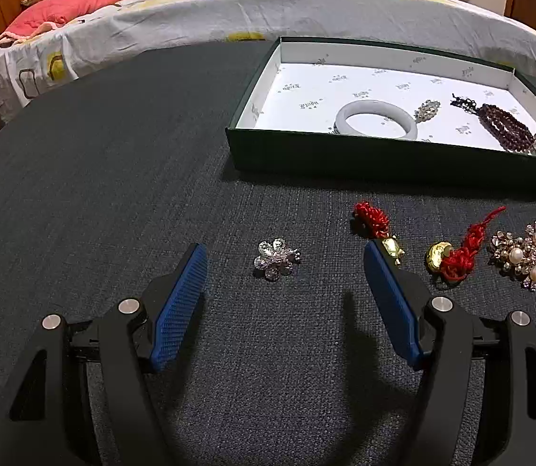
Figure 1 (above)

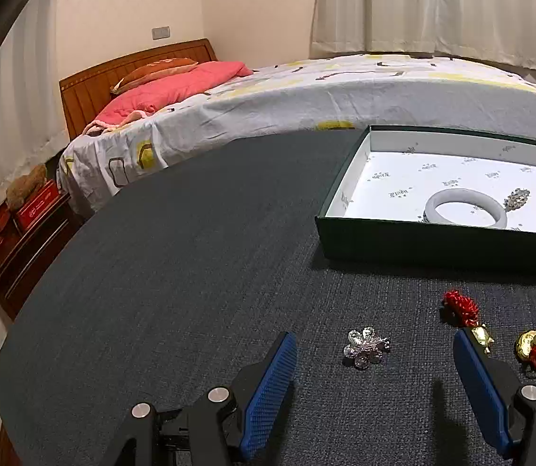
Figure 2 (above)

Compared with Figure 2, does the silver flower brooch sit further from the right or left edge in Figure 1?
right
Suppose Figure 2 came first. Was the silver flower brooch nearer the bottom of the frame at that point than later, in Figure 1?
yes
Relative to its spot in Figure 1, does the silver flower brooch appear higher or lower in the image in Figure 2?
lower
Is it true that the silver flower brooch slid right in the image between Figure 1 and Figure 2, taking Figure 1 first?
yes
